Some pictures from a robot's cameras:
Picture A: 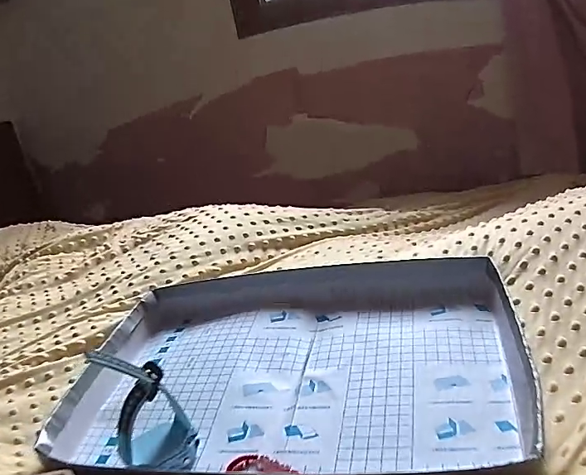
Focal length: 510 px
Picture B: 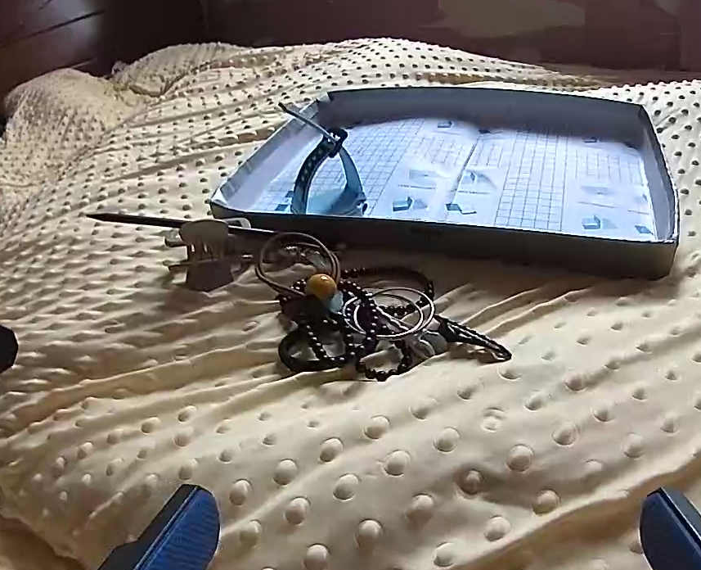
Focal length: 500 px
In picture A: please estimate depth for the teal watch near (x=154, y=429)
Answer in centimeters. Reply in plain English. Roughly 34.4cm.
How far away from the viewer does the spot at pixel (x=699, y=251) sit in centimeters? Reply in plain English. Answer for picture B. 29.6cm.
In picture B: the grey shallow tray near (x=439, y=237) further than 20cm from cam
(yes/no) Yes
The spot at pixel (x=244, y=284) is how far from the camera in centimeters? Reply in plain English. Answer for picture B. It's 33.1cm away.
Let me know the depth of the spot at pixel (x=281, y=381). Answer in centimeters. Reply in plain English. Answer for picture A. That's 39.1cm.
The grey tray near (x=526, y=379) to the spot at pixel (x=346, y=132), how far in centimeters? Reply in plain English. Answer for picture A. 100.1cm or so.
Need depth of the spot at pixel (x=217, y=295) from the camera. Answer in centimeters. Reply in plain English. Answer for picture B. Roughly 32.4cm from the viewpoint.
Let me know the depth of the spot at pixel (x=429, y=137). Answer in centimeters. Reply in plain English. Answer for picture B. 47.8cm.
